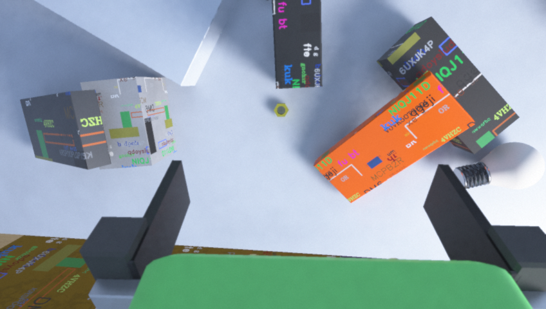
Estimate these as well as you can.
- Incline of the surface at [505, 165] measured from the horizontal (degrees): 38
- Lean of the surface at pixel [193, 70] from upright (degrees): 0
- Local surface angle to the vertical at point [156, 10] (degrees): 90
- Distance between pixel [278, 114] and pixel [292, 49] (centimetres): 7.9
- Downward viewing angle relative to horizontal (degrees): 76
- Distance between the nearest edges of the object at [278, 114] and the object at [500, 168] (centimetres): 12.6
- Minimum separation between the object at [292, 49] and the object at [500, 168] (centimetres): 11.6
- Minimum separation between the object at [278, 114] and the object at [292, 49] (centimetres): 1.2
